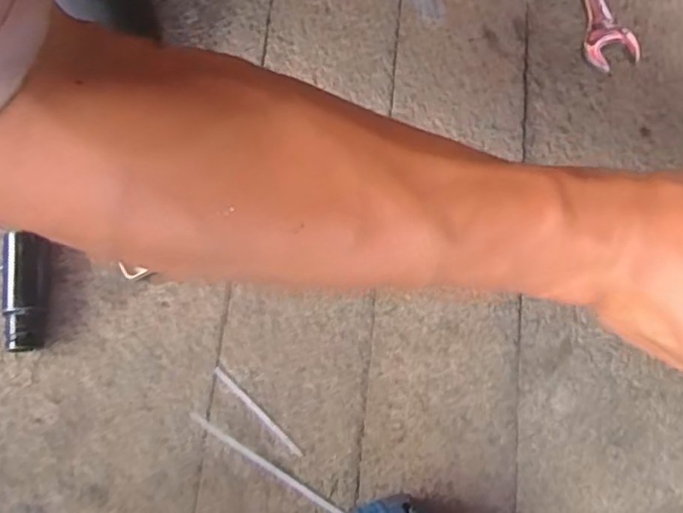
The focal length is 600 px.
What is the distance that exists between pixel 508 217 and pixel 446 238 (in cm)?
2.3

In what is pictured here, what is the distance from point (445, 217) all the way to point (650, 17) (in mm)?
379

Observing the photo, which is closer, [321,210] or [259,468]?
[321,210]

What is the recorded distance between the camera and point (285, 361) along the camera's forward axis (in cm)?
39.8

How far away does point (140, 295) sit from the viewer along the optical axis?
15.95 inches

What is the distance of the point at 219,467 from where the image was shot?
37.9cm

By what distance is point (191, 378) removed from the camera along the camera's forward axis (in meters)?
0.392

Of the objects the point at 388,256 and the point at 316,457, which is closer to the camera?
the point at 388,256

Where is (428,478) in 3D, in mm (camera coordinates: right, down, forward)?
(56, 141, 381)

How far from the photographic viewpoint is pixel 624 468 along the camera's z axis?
38.4 cm

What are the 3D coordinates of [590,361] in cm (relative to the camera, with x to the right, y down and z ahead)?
(16.9, 7.1, 40.3)

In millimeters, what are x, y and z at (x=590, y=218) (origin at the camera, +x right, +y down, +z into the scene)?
(90, -14, 213)

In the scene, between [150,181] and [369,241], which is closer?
[150,181]

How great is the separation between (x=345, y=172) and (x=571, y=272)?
0.310 ft

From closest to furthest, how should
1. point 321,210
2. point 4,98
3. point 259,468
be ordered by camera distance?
point 4,98, point 321,210, point 259,468

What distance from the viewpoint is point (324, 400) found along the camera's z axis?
39.1 centimetres

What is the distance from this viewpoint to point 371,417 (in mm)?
389

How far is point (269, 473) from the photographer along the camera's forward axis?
379 mm

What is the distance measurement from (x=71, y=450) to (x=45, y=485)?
0.025 m

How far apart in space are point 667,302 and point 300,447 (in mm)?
243

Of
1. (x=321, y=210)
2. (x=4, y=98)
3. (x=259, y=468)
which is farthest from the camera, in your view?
(x=259, y=468)

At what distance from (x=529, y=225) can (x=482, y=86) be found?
0.274m

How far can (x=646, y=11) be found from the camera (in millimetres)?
471
